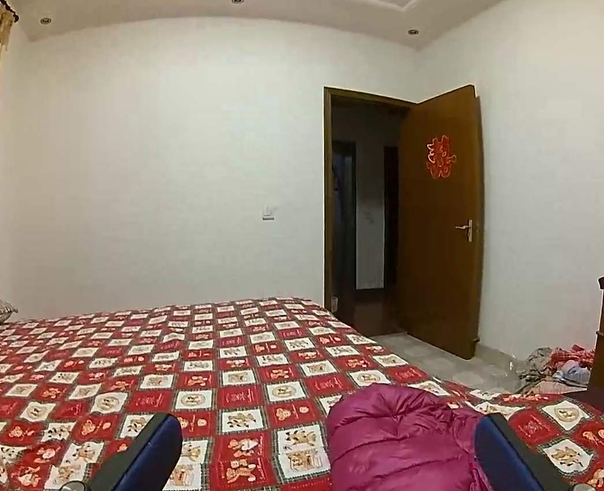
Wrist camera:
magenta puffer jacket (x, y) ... 404,486
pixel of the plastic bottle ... can't see any plastic bottle
